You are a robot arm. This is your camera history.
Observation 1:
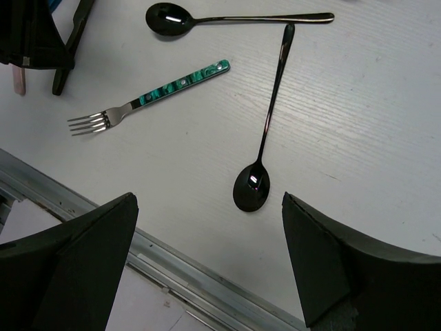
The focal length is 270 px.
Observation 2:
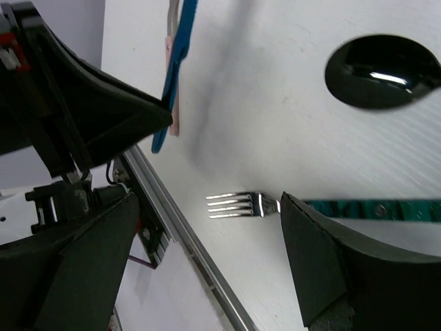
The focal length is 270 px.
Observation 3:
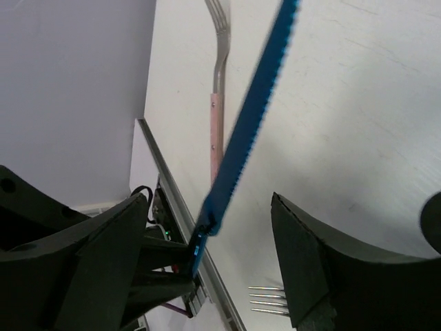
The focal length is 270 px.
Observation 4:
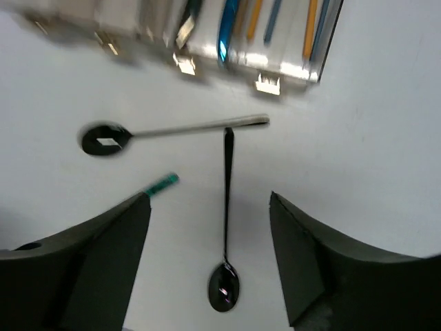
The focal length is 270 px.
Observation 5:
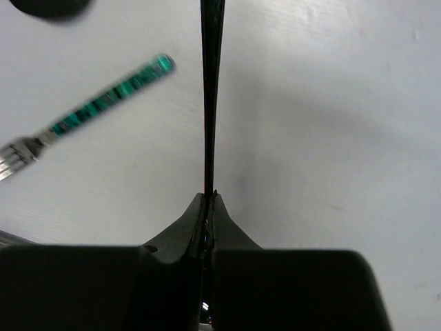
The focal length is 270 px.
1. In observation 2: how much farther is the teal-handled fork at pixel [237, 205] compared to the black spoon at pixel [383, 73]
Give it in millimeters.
Roughly 129 millimeters.
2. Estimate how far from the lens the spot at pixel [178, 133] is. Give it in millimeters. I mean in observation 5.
Roughly 212 millimeters.
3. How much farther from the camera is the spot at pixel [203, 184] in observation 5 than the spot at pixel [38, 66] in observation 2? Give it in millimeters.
82 millimeters.
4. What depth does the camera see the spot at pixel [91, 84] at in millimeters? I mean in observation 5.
Roughly 208 millimeters.
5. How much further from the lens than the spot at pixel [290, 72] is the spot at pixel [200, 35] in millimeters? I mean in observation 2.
Roughly 78 millimeters.
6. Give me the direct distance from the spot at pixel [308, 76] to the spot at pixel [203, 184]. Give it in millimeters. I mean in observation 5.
Roughly 116 millimeters.
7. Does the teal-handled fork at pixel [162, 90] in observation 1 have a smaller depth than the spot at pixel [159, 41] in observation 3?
Yes.
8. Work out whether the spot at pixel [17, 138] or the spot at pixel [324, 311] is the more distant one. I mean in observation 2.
The spot at pixel [17, 138].
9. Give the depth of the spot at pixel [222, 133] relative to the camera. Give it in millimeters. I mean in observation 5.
Roughly 207 millimeters.
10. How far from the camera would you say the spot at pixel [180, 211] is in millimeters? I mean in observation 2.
Roughly 370 millimeters.
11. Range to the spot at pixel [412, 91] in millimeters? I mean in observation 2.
Roughly 135 millimeters.
